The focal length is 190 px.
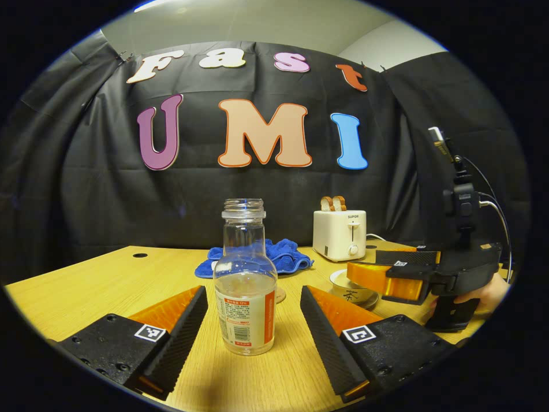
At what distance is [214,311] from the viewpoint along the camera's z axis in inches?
9.23

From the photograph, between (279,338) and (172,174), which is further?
(172,174)

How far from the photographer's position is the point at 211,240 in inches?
24.51

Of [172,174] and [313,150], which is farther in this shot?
[313,150]

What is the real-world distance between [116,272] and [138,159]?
1.600 ft

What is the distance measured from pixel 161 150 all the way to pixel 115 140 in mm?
274

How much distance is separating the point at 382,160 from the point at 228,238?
33.18 inches

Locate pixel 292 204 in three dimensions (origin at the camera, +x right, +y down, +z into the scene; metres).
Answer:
(0.067, -0.005, 0.666)

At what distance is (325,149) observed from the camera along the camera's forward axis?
0.688 metres

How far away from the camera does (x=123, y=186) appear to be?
545 millimetres

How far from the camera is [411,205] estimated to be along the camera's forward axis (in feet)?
2.433

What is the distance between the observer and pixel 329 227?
1.663ft

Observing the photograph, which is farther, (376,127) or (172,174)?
(376,127)

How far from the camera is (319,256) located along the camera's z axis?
571 mm

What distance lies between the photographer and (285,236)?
0.665 m

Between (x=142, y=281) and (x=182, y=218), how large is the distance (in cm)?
33.5

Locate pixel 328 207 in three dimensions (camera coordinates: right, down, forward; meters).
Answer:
(0.177, 0.006, 0.581)
